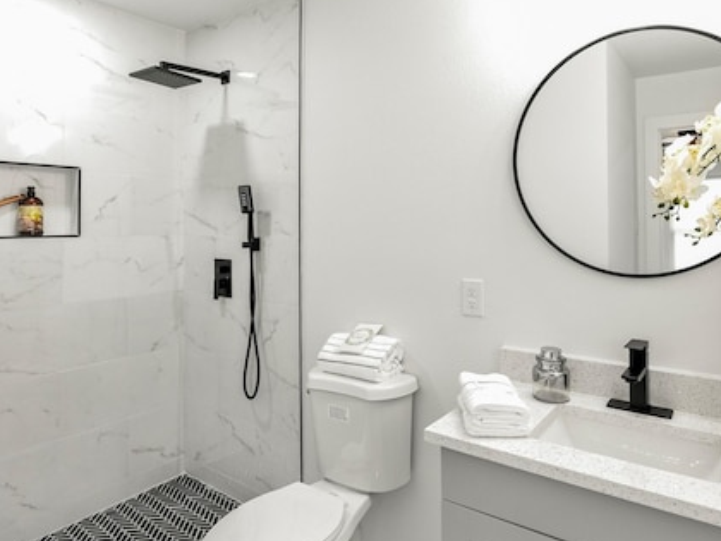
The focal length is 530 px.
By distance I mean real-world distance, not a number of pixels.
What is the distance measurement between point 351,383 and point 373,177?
0.79 meters

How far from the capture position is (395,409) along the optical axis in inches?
75.1

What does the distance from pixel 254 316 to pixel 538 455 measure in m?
1.66

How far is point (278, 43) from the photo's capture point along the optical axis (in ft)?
7.88

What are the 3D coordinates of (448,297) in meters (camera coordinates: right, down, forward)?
(0.32, 0.10, 1.89)

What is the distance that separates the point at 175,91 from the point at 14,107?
2.61ft

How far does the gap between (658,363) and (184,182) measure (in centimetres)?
242

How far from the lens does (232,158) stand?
104 inches

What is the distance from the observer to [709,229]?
116 cm

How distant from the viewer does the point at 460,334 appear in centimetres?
187

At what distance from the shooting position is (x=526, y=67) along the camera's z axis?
1.66 meters

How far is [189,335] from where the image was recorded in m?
2.94

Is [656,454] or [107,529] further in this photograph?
[107,529]

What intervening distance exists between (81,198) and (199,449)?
1411 millimetres

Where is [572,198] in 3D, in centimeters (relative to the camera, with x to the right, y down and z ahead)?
(66, -22, 158)

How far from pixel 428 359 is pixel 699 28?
4.41 ft

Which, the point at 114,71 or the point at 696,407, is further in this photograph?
the point at 114,71

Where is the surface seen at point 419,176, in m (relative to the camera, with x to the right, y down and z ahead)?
(0.22, -0.35, 1.94)

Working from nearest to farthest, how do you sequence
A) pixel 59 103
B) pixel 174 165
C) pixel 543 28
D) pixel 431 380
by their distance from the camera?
pixel 543 28 < pixel 431 380 < pixel 59 103 < pixel 174 165

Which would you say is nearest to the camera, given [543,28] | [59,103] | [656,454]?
[656,454]

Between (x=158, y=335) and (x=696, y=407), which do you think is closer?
(x=696, y=407)

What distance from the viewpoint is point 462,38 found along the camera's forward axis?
70.8 inches

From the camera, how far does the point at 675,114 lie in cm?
140
